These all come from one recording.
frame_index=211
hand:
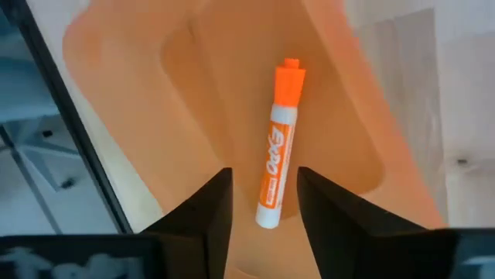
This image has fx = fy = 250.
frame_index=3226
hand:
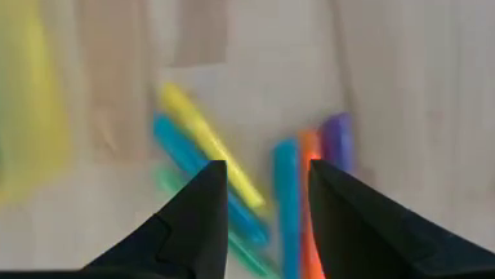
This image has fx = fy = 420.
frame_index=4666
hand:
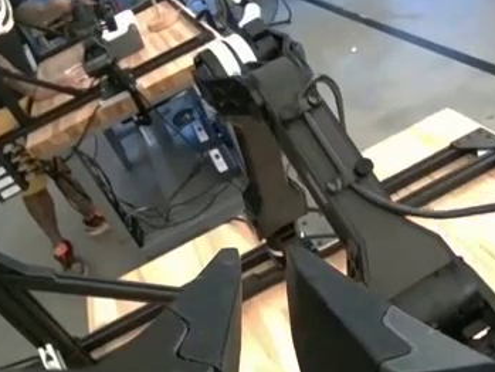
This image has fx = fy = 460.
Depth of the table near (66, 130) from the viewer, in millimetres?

1511

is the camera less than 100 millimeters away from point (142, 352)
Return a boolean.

True

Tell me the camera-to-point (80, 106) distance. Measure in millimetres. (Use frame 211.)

226

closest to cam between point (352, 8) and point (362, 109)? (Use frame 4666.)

point (362, 109)

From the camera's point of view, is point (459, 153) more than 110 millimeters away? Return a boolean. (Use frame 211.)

True

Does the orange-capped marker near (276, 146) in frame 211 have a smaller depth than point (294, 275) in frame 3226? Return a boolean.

True

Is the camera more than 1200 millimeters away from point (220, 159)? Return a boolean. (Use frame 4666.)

True

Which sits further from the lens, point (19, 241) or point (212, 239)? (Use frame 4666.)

point (19, 241)

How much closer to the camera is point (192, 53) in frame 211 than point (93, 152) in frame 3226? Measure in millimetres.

53

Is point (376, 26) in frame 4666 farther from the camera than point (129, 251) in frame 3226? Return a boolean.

True

